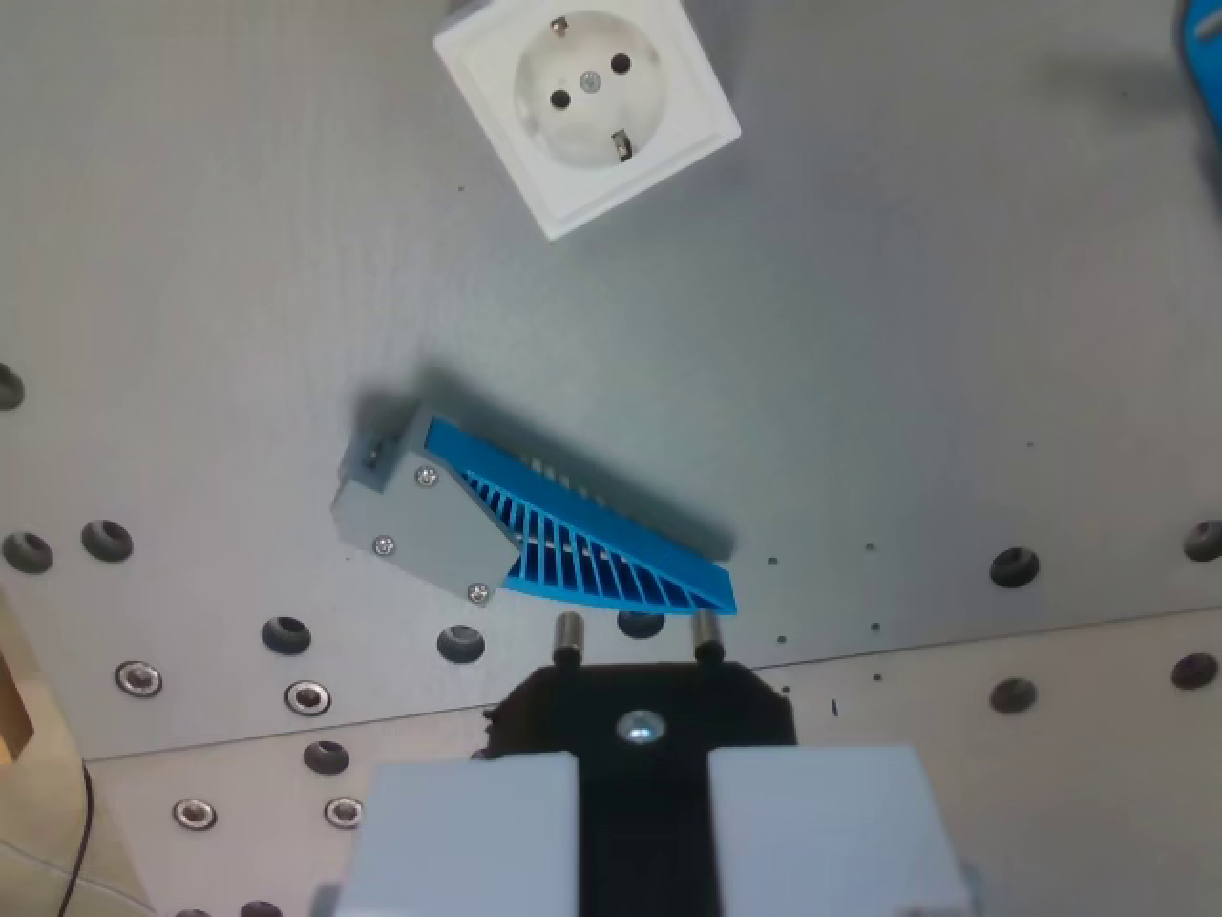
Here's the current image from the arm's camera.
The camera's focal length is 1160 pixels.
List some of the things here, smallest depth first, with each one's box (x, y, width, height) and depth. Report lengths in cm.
- white power socket: [435, 0, 306, 239], 32.2 cm
- blue plastic part: [426, 418, 311, 197], 40.1 cm

